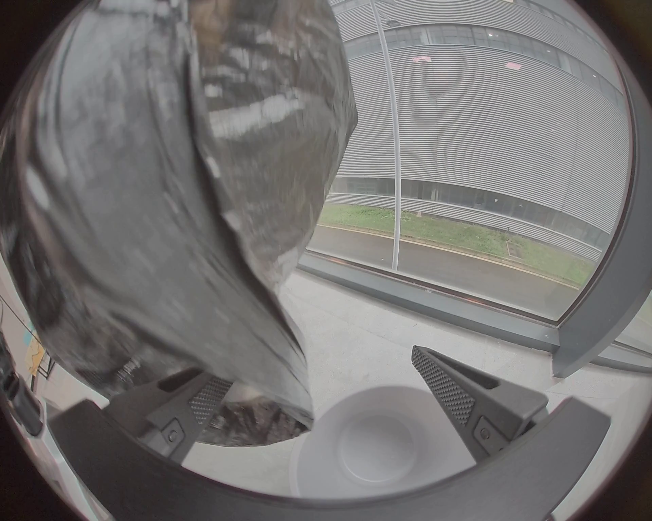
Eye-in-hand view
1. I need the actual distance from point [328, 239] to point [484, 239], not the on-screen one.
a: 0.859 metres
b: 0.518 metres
b: 0.518 metres
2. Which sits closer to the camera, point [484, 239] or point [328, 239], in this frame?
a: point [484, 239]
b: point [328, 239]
a: point [484, 239]
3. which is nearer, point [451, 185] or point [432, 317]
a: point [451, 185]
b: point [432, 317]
a: point [451, 185]
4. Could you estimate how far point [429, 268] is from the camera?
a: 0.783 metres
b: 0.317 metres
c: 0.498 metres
c: 0.498 metres
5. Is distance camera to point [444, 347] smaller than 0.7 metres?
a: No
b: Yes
b: Yes
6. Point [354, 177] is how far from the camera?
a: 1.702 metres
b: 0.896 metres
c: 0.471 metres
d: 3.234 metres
c: 0.471 metres
